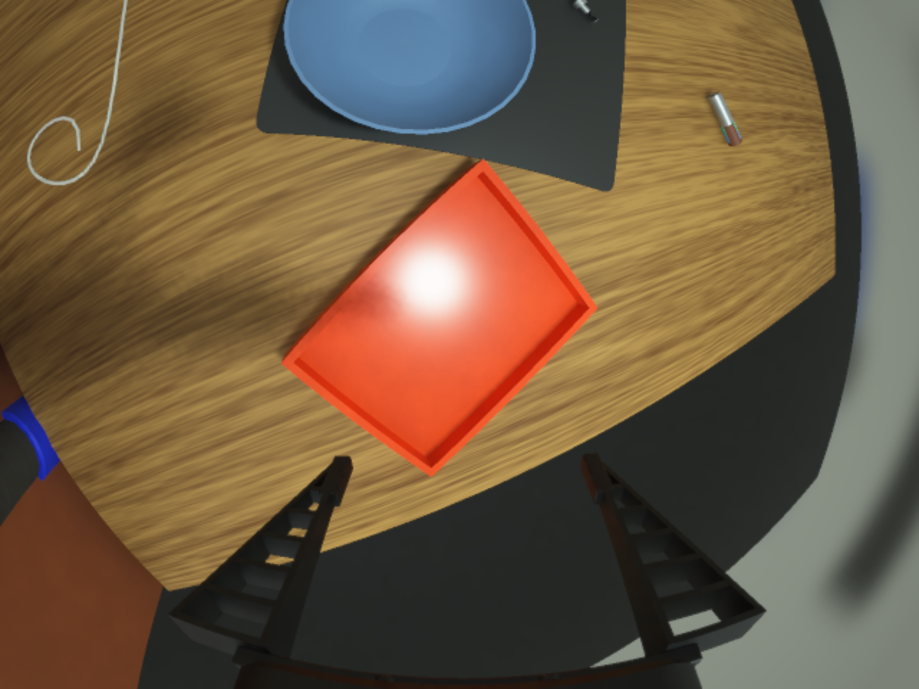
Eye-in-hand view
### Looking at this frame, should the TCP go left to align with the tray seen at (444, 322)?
yes

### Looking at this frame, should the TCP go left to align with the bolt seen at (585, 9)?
no

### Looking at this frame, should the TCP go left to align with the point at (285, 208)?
yes

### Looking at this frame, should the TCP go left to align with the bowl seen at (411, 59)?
yes

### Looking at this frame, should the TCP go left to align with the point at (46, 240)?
yes

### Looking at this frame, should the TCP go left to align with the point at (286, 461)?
yes

